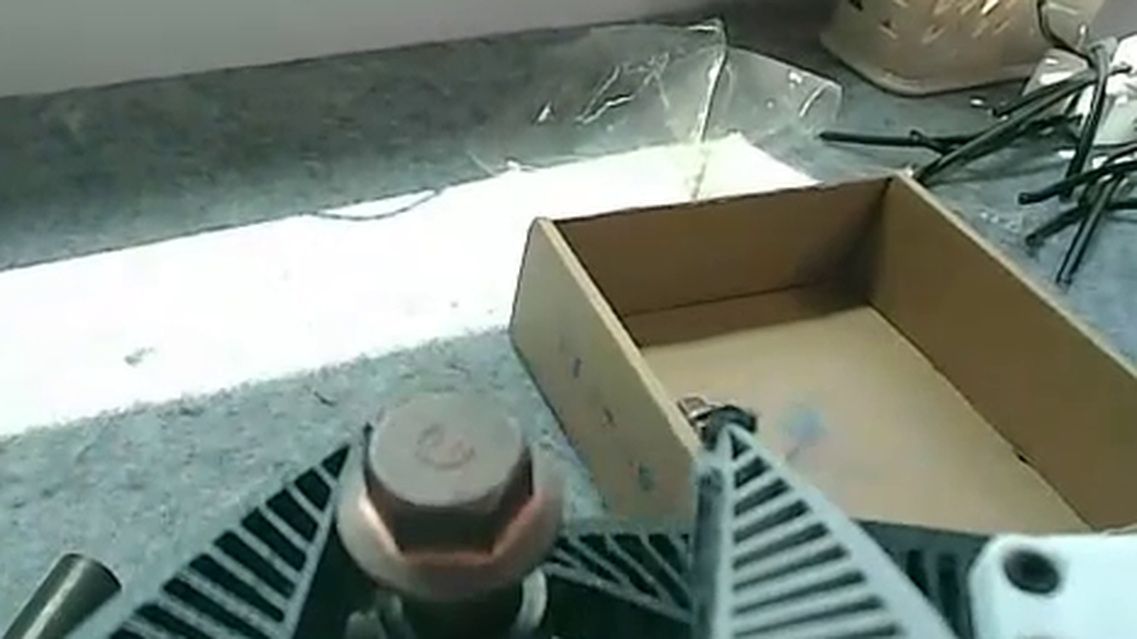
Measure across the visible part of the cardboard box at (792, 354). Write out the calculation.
Physical size ≈ 17.7 cm
Opposite edges: (520, 354), (1113, 354)
Apparent size = 1113 − 520 = 593 px
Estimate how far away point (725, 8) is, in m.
0.630
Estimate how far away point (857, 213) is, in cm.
40.5
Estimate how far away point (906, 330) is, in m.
0.400
